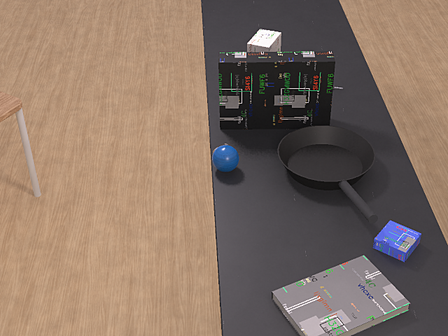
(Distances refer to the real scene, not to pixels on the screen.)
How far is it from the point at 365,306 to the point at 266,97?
679 mm

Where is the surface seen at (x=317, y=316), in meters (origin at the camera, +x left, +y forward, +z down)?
(-0.180, 1.356, 0.284)

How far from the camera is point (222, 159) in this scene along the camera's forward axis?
1716 mm

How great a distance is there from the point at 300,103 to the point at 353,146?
0.594ft

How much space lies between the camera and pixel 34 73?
3.82m

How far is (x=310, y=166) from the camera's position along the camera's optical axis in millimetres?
1764

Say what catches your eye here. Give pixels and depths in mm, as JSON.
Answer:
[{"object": "box", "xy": [275, 89], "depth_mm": 1835}]

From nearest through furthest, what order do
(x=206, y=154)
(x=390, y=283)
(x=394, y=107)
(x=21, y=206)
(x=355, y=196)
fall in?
(x=390, y=283), (x=355, y=196), (x=21, y=206), (x=206, y=154), (x=394, y=107)

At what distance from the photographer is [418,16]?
4.31 meters

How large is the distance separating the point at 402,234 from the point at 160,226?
4.704 ft

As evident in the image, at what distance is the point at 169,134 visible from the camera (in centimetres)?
332.8

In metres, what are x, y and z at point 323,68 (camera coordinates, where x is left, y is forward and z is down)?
(-0.252, 1.795, -0.254)

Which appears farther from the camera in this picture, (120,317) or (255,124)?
(120,317)

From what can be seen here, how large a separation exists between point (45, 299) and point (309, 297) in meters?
1.39

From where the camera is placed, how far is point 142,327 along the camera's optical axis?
7.858 feet

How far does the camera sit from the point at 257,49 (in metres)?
1.95

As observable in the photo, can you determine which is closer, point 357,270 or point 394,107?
point 357,270

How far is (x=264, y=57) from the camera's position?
1.81 metres
